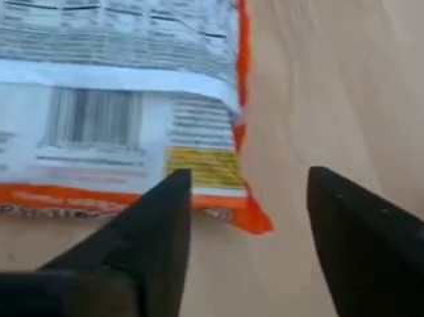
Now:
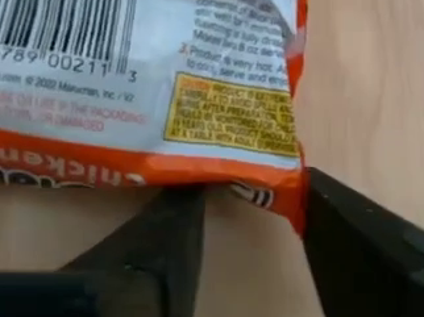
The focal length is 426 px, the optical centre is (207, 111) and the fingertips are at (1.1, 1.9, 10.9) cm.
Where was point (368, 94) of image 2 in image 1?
[281, 88]
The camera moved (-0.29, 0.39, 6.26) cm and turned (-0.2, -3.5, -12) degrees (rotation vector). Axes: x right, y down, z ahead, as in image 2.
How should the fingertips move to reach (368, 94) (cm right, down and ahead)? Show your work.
In image 1: (281, 88)
Lens distortion: small
With the camera's turn undone = (281, 88) rotated by (0.2, 3.5, 12) degrees = (311, 105)
Parallax in x = 311 - 368 = -57 px
Pixels from centre = 311 - 207 = 104 px
Depth = (focal length * move right - pixels from centre * move ahead) / parallax = (426 * (-0.29) - 104 * 6.26) / (-57) = (-123.54 - 651.04) / (-57) = -774.58 / (-57) = 13.6 cm
Right of the camera = (x - centre x) * depth / focal length = (368 - 207) * 13.6 / 426 = 5.1 cm
Down from the camera = (y - centre y) * depth / focal length = (94 - 111) * 13.6 / 426 = -0.5 cm
Offset = (right, down, depth) - fingertips = (5.1, -0.5, 13.6) - (1.1, 1.9, 10.9) = (4.0, -2.4, 2.7) cm
Would closing now pinch that exact spot? no
